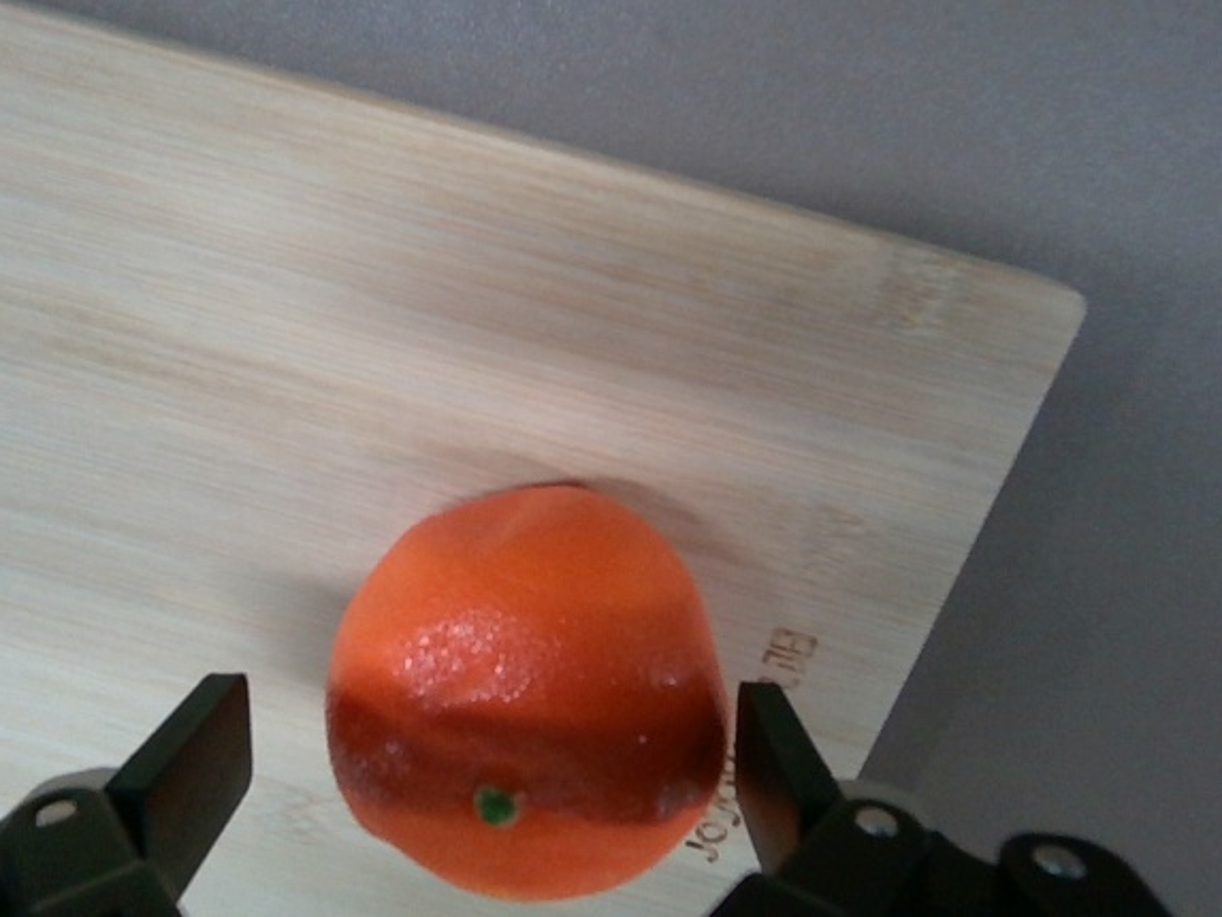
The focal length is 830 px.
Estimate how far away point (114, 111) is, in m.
0.157
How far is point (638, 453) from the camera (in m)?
0.169
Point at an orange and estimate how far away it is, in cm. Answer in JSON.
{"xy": [527, 687], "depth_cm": 13.0}
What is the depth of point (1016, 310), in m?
0.153
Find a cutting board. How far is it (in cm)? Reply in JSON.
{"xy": [205, 320], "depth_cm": 16.9}
